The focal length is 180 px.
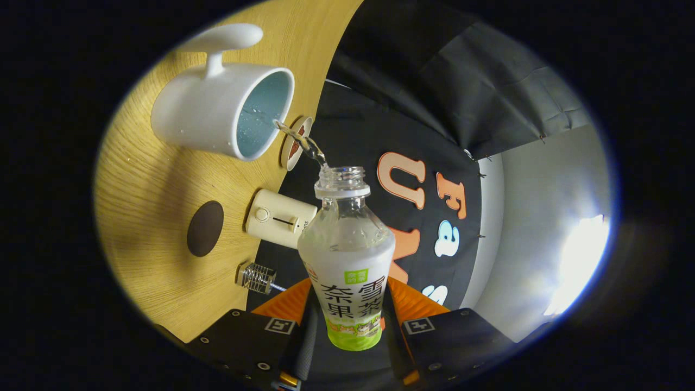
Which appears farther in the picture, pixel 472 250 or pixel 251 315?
pixel 472 250

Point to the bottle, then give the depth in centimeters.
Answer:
[347,260], 8.1 centimeters

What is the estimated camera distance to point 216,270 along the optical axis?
0.794ft

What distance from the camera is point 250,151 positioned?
0.289ft

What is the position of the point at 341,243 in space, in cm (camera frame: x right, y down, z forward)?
(-0.5, 2.3, 8.5)

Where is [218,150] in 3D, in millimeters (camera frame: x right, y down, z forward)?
(-59, -27, 60)

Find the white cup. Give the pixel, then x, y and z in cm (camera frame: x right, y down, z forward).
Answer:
(217, 111), at (-5.2, -4.1, 4.5)

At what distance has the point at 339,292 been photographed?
0.298 feet

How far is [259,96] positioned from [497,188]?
7.295 ft

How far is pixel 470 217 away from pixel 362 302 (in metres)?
1.356

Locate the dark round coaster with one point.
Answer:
[205, 228]

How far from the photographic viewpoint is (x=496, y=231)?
4.527 ft

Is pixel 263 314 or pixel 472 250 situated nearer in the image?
pixel 263 314

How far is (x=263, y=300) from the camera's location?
52.9 centimetres

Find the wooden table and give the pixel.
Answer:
[146, 179]

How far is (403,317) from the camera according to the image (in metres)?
0.077

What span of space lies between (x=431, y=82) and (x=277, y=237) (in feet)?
3.714

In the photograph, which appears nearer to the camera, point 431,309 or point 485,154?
point 431,309

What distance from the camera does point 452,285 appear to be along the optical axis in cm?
89.2

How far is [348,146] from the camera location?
81.6 centimetres

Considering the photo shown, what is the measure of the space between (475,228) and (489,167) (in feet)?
3.223
